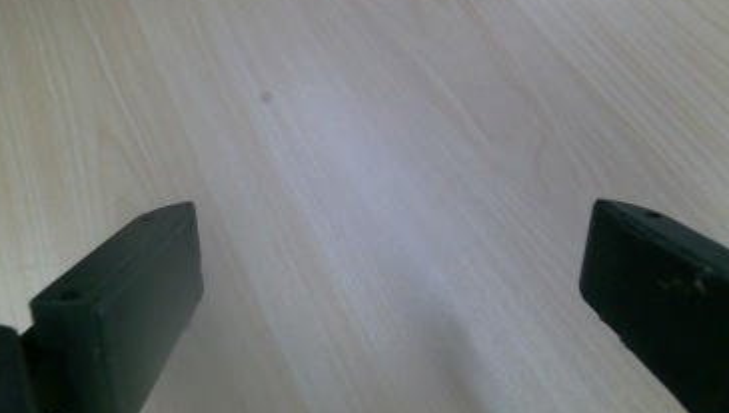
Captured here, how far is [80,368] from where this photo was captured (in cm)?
6.0

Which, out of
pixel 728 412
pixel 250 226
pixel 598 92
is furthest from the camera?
pixel 598 92

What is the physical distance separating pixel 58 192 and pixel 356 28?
164 mm

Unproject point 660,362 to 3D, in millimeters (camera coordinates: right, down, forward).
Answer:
(53, 28, 79)

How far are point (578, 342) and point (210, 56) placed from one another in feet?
0.697

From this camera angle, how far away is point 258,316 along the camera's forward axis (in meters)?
0.172

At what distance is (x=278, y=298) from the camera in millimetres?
175

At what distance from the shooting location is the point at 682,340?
0.074 metres

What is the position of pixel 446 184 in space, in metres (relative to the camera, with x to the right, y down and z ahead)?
(0.036, -0.010, 0.191)

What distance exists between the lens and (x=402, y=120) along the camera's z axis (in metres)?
0.204

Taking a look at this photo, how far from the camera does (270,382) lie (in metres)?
0.164

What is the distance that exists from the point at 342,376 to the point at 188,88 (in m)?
0.154

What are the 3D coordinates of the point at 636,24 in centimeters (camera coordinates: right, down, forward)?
(13.8, -9.3, 22.0)

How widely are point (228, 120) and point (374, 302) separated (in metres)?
0.110

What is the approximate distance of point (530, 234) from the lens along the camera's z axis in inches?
7.16

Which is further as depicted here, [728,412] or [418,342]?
[418,342]

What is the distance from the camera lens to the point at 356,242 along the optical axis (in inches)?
7.19

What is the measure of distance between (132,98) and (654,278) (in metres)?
0.224

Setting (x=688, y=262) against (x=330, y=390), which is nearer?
(x=688, y=262)

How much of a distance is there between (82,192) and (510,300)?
0.192 meters

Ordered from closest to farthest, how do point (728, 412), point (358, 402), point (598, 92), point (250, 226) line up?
point (728, 412) → point (358, 402) → point (250, 226) → point (598, 92)

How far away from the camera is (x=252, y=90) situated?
0.212m

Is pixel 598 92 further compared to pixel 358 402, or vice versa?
pixel 598 92
